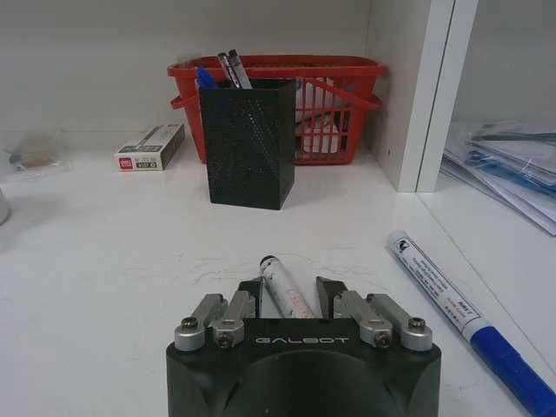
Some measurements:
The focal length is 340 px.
**Question:** delta depth the black pen cup seen at column 248, row 144 vs the slim pale pen seen at column 280, row 285 in cm? Tell me briefly.
**Answer:** 8.1 cm.

**Question:** What's the depth to the small box seen at column 148, row 146 in cm? Tell me briefly.
**Answer:** That's 43.0 cm.

**Question:** How far back from the lens is the point at column 249, row 159 in cm? Tell me briefly.
**Answer:** The depth is 30.1 cm.

**Question:** What's the straight distance from the small box seen at column 148, row 146 over to the point at column 191, row 164 in cm? Tell me briefly.
**Answer:** approx 5.8 cm

**Question:** Which is the more distant of the point at column 191, row 164 and the point at column 479, row 215? Tell me briefly.
**Answer:** The point at column 191, row 164 is farther.

**Question:** From the camera's point of view, is the point at column 187, row 245 more than 13 cm away? Reply YES or NO.
**Answer:** YES.

**Question:** Can you tell me whether the point at column 118, row 355 or the point at column 164, row 175 is closer to the camera? Tell me briefly.
**Answer:** Closer: the point at column 118, row 355

**Question:** How far is the point at column 499, row 246 from where the picture was taken in cm? Tell me briefly.
**Answer:** The depth is 26.9 cm.

